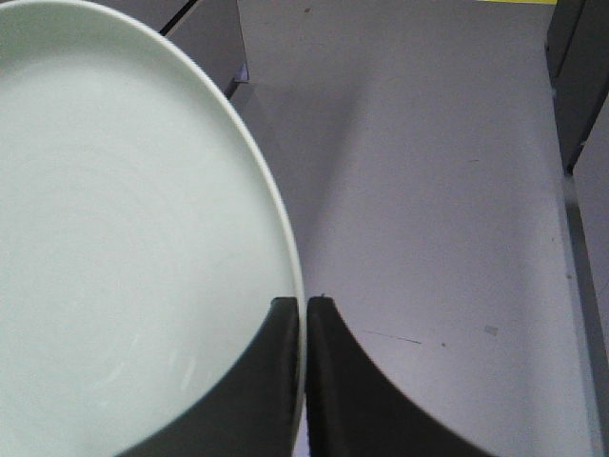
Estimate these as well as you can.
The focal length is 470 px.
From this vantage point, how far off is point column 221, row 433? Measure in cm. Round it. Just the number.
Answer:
6
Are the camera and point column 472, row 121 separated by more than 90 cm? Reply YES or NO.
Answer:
YES
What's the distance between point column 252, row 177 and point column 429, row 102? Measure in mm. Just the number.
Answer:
1913
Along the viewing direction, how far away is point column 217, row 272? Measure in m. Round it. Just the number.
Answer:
0.17
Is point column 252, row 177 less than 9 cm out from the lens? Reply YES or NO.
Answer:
NO
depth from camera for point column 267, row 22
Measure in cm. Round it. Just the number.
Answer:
256
